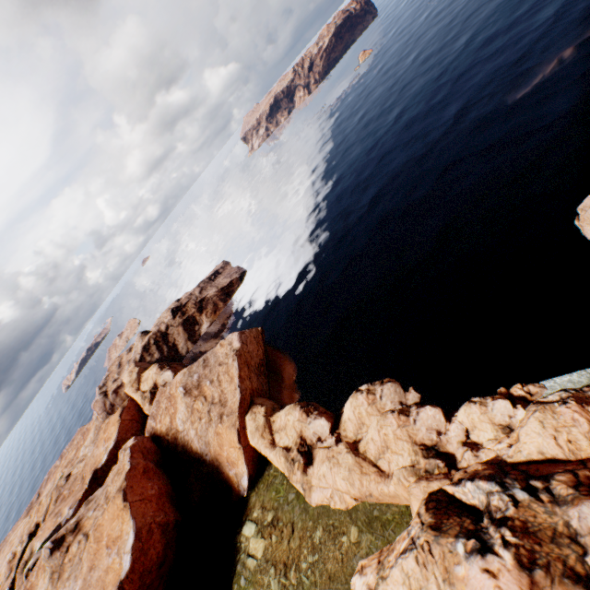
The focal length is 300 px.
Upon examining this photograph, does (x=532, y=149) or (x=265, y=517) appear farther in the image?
(x=532, y=149)

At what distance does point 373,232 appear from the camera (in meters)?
49.7

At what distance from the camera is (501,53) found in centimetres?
5222

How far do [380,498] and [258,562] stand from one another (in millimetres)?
14265

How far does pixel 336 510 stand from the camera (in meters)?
26.6

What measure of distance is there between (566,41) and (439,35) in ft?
156

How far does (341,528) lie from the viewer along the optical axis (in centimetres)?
2505

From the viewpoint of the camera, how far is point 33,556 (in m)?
45.8

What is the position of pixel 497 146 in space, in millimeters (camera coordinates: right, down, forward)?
(27823, -20471, 40562)

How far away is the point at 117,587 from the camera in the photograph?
27.8 metres

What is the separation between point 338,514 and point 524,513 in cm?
1654

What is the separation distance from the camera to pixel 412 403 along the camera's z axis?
29156 mm

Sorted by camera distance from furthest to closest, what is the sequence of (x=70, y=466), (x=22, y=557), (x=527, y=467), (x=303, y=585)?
(x=70, y=466) → (x=22, y=557) → (x=303, y=585) → (x=527, y=467)

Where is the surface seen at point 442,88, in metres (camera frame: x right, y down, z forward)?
(30.20, -42.32, 60.59)

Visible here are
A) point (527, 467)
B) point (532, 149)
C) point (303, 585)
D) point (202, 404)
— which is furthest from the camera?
point (202, 404)

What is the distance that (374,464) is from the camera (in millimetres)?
25625

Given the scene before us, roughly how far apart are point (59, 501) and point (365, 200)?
82.7 meters

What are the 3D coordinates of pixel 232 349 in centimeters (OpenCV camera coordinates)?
(-976, 860, 4625)

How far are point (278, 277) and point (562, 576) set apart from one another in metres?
57.5

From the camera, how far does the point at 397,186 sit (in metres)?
52.3

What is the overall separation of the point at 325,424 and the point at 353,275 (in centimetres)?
2371

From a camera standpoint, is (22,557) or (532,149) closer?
(532,149)

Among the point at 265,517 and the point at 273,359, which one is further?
the point at 273,359
